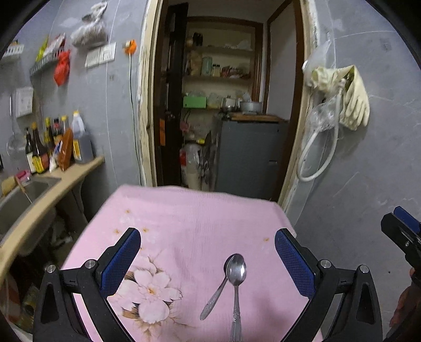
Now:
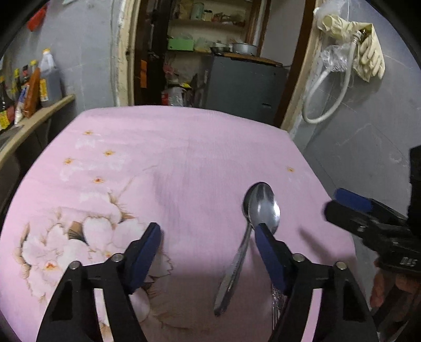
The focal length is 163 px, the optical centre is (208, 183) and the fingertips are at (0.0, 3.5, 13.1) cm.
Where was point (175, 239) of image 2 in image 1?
[185, 283]
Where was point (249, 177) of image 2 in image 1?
[232, 248]
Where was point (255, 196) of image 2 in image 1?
[231, 262]
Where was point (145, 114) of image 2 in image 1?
[166, 199]
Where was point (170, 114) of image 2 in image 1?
[184, 199]
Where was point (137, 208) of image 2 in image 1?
[165, 266]
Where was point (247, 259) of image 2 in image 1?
[220, 296]
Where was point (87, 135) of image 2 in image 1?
[127, 213]
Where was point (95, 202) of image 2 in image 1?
[140, 261]
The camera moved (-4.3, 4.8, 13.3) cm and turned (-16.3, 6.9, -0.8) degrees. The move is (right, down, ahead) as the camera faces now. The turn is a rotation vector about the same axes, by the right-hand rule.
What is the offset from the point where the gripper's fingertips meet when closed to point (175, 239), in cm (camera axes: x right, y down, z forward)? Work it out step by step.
Same point in image 1: (185, 283)
Lens distortion: too large to triangulate
Depth by eye ≈ 13.0 cm
Right of the camera ≈ -2.7 cm
Down from the camera ≈ 4.7 cm
Offset = (right, down, depth) - fingertips = (-2.7, 4.7, 13.0) - (0.0, 3.5, 13.1) = (-2.7, 1.2, -0.1) cm
If I closed now, would that point be between the fingertips? maybe
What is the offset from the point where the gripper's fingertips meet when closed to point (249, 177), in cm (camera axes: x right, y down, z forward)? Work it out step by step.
Same point in image 1: (232, 248)
Lens distortion: small
Corrected for the turn = (232, 248) rotated by (16.3, -6.9, 0.8) degrees = (211, 198)
Shift in x = 211 - 249 = -38 px
Pixels from centre = 211 - 208 = 3 px
Depth = (focal length * move right - pixels from centre * move ahead) / shift = (163 * (-4.3) - 3 * 13.3) / (-38) = (-700.9 - 39.9) / (-38) = -740.8 / (-38) = 19.5 cm
Right of the camera = (x - centre x) * depth / focal length = (249 - 208) * 19.5 / 163 = 4.9 cm
Down from the camera = (y - centre y) * depth / focal length = (177 - 183) * 19.5 / 163 = -0.7 cm
Offset = (right, down, depth) - fingertips = (4.9, -0.7, 19.5) - (0.0, 3.5, 13.1) = (4.9, -4.2, 6.4) cm
If I closed now, would that point be between the fingertips? no
